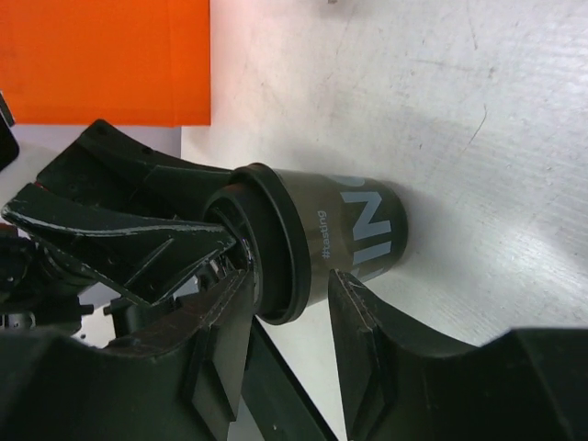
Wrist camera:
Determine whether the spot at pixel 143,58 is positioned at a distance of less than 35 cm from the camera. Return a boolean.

false

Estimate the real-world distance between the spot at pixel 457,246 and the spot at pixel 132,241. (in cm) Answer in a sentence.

Measured in 3D, the distance from the spot at pixel 457,246 to the spot at pixel 132,241 is 18.5 cm.

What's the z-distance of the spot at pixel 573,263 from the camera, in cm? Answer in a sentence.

The spot at pixel 573,263 appears at a camera distance of 15.4 cm.

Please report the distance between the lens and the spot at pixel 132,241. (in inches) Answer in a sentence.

Along the camera's viewing axis, the spot at pixel 132,241 is 8.3 in out.

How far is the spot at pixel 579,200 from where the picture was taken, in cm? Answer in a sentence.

The depth of the spot at pixel 579,200 is 15.0 cm.

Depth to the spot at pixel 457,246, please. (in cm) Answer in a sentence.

Seen from the camera, the spot at pixel 457,246 lies at a depth of 20.2 cm.

